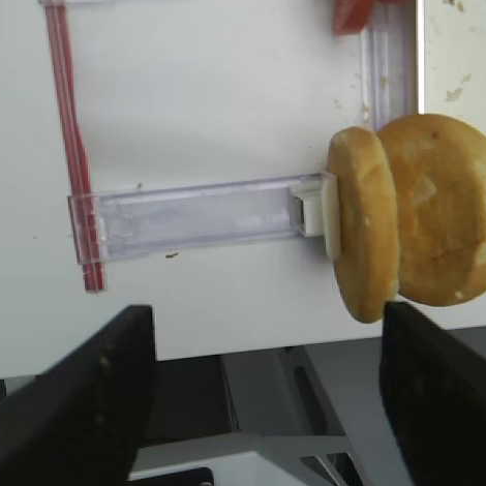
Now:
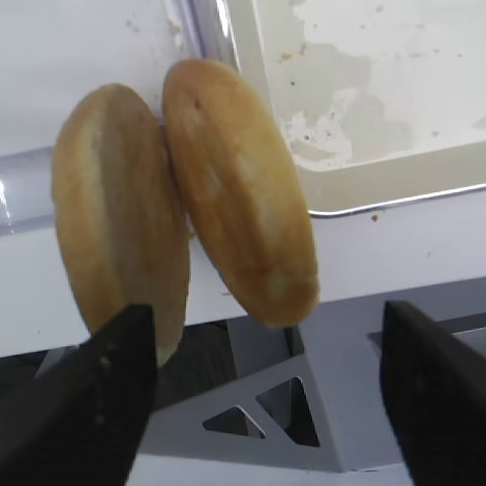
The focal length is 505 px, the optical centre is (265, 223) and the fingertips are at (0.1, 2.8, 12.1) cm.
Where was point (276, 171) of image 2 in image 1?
out of view
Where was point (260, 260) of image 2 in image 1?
[474, 234]
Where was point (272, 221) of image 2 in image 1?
out of view
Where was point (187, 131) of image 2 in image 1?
[405, 159]
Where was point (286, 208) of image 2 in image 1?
out of view
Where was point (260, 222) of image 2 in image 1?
out of view
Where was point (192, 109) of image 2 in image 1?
[424, 140]
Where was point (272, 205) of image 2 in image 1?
out of view
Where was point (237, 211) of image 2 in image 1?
[454, 205]
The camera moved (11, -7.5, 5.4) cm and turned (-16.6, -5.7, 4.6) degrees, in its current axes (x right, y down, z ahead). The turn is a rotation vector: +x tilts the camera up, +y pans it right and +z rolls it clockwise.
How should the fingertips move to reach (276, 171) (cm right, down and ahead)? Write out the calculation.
Same point in image 1: out of view, so can't triangulate
Estimated depth ≈ 13.1 cm
Right of the camera = (x - centre x) × depth / focal length = (276 - 265) × 13.1 / 505 = 0.3 cm
Down from the camera = (y - centre y) × depth / focal length = (171 - 223) × 13.1 / 505 = -1.3 cm
From the fingertips = (right, down, depth) - fingertips = (0.3, -1.3, 13.1) - (0.1, 2.8, 12.1) = (0.2, -4.1, 1.0) cm
Would closing now pinch that exact spot? no
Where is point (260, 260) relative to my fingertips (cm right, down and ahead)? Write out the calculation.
Same point in image 1: (474, 234)
Lens distortion: small
Corrected for the turn = (474, 234) rotated by (16.6, 5.7, -4.6) degrees = (541, 60)
Shift in x = 541 - 260 = 281 px
Pixels from centre = 541 - 265 = 276 px
Depth = (focal length × move right - pixels from centre × move ahead) / shift = (505 × 11 - 276 × 5.4) / 281 = (5555 - 1490.4) / 281 = 4064.6 / 281 = 14.5 cm
Right of the camera = (x - centre x) × depth / focal length = (260 - 265) × 14.5 / 505 = -0.1 cm
Down from the camera = (y - centre y) × depth / focal length = (260 - 223) × 14.5 / 505 = 1.1 cm
From the fingertips = (right, down, depth) - fingertips = (-0.1, 1.1, 14.5) - (0.1, 2.8, 12.1) = (-0.2, -1.7, 2.4) cm
Would closing now pinch that exact spot? no
